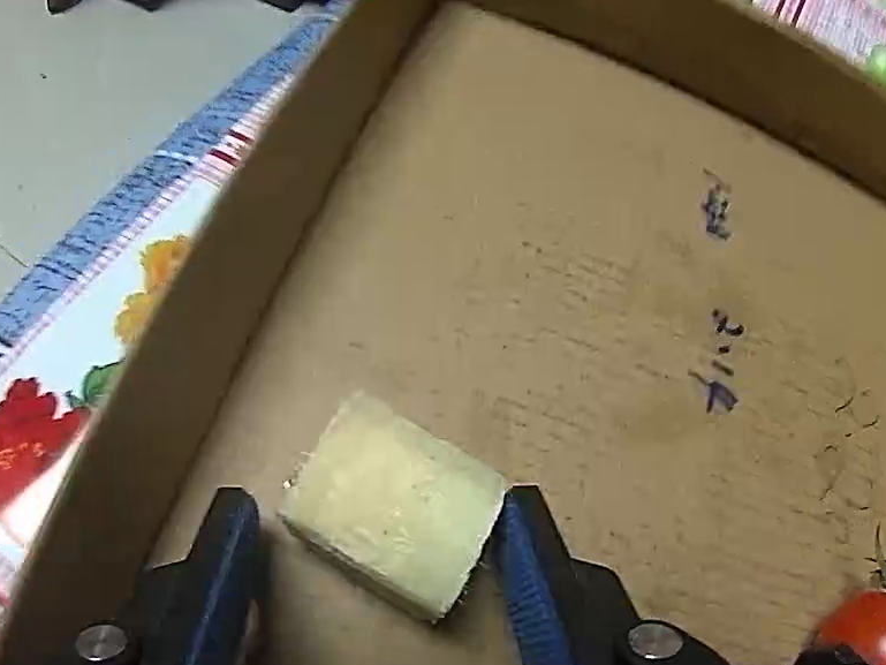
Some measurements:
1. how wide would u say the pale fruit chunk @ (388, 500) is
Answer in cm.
3.1 centimeters
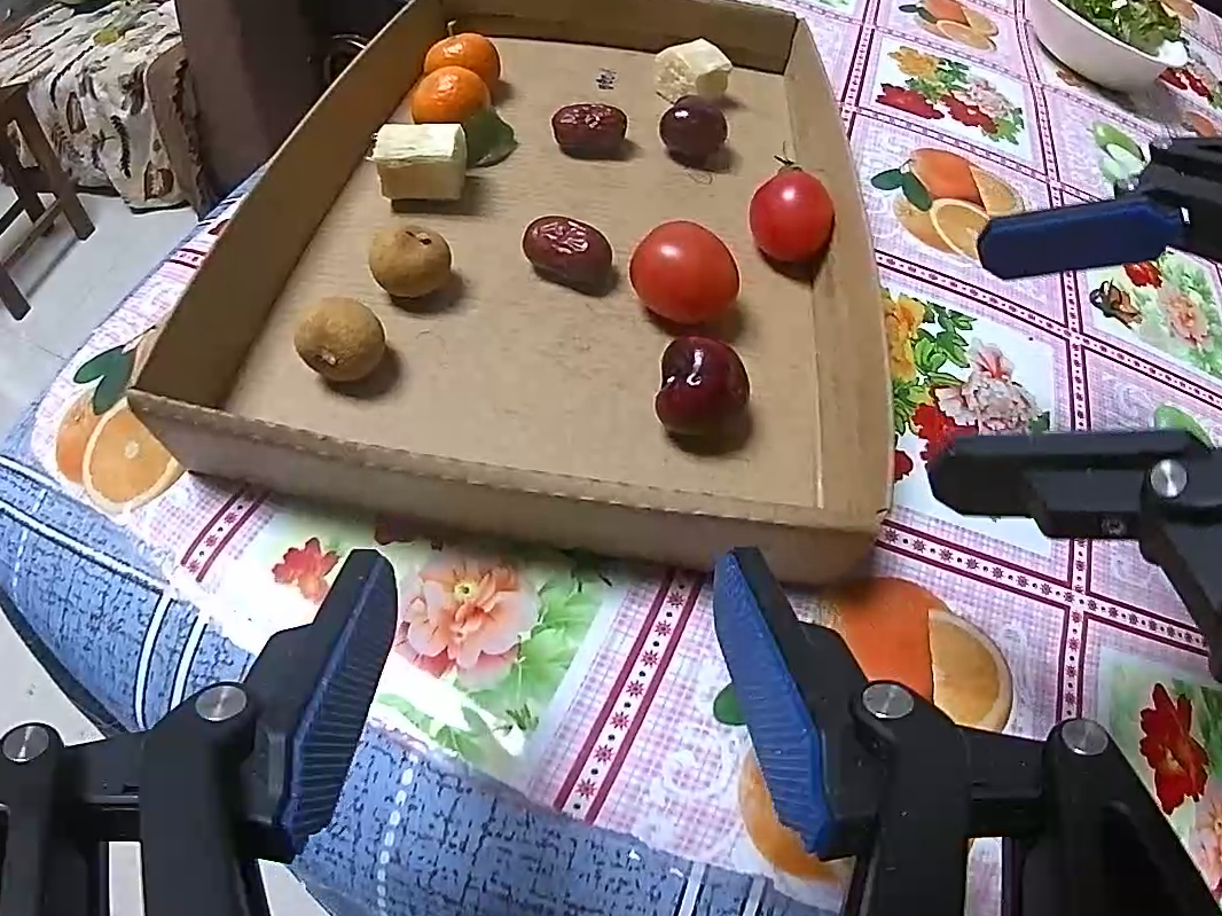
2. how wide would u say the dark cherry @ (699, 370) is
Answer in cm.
2.6 centimeters
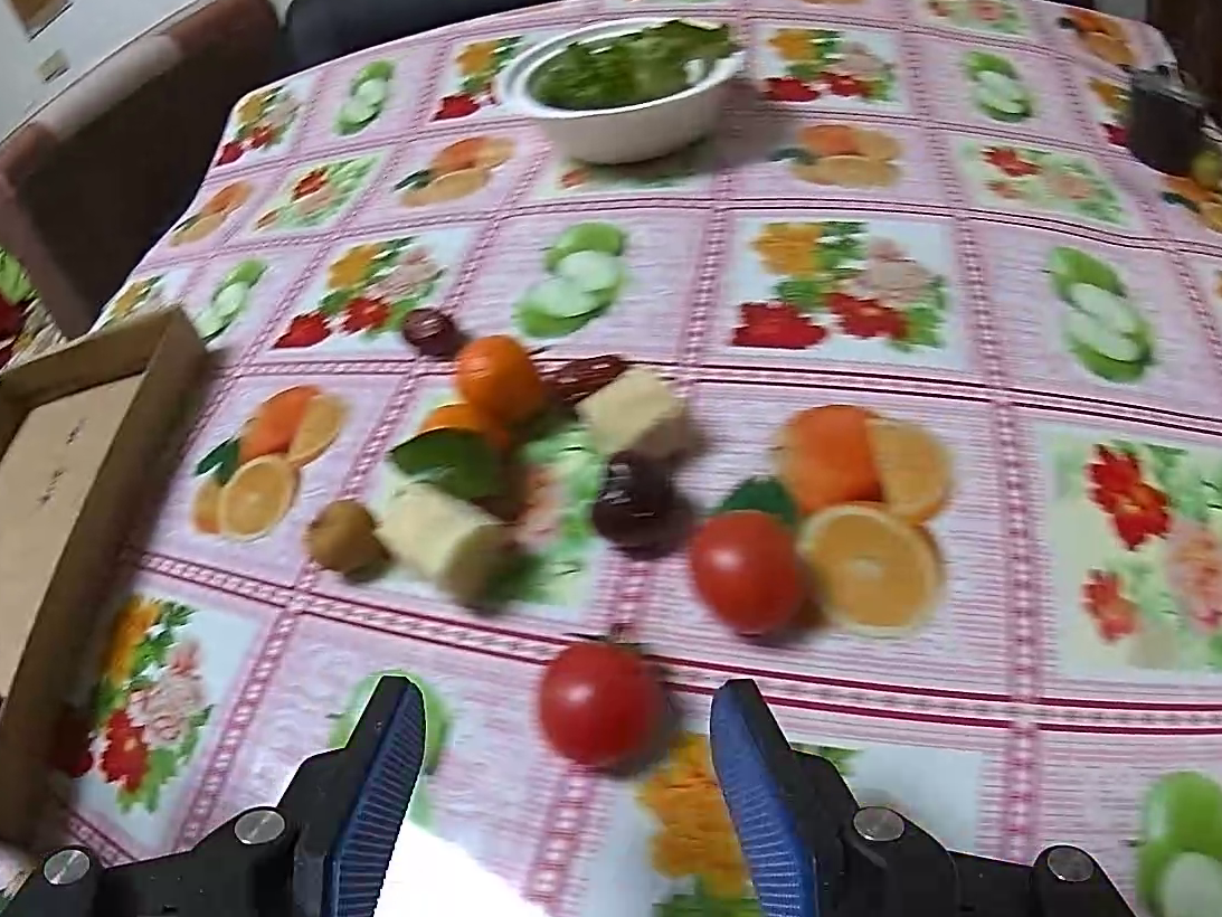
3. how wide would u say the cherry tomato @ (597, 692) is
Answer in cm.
3.2 centimeters
